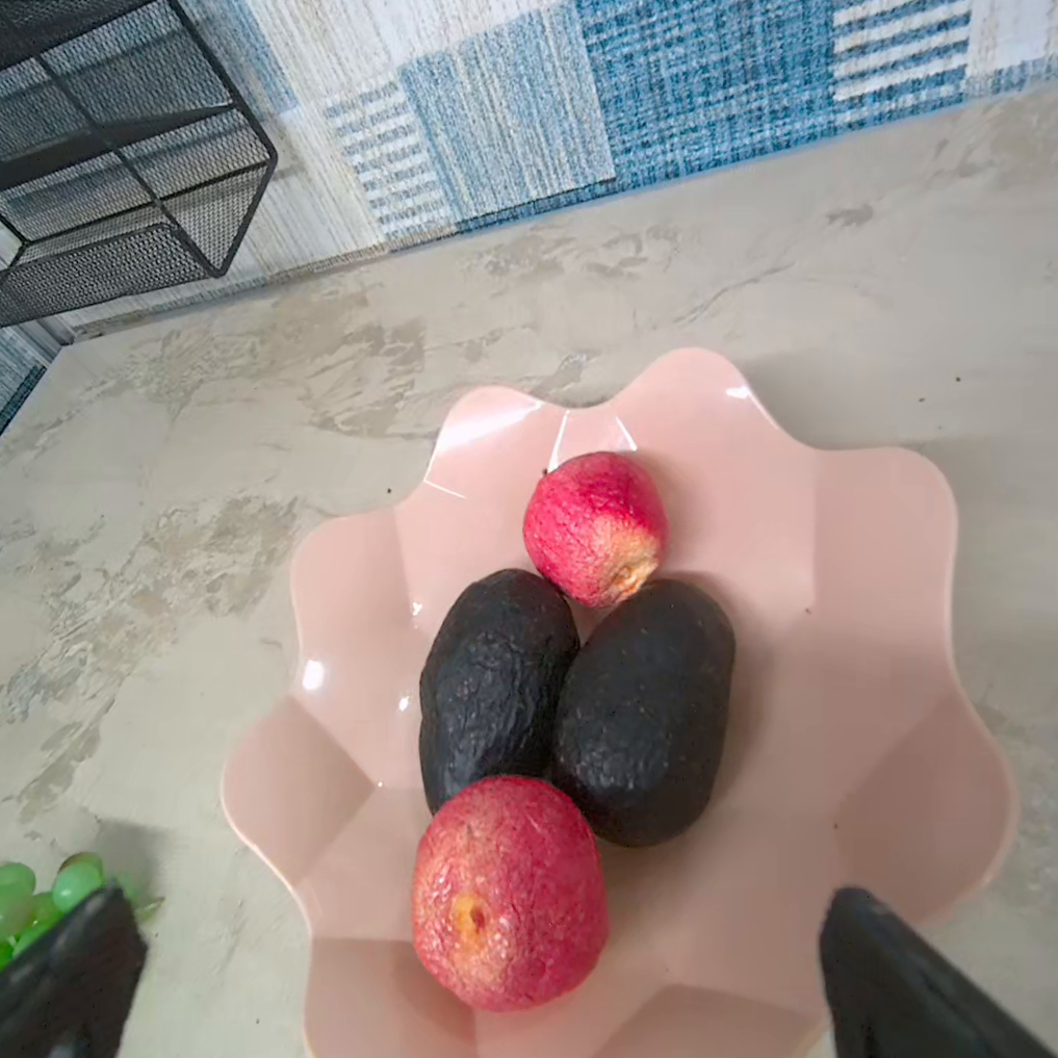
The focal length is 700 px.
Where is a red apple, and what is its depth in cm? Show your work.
Pixel: (507, 865)
Opposite edges: (412, 904), (602, 882)
Size in the image = sqrt((602 - 412)^2 + (904 - 882)^2) = 191 px
Real size: about 5.4 cm
Depth = focal length * real size / size in the image = 700 * 5.4 / 191 = 19.8 cm
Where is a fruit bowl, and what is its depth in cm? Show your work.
Pixel: (868, 791)
Opposite edges: (250, 846), (965, 694)
Size in the image = sqrt((965 - 250)^2 + (846 - 694)^2) = 731 px
Real size: about 22.8 cm
Depth = focal length * real size / size in the image = 700 * 22.8 / 731 = 21.8 cm
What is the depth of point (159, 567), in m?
0.46
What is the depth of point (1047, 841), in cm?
20.8
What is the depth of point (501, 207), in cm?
54.9
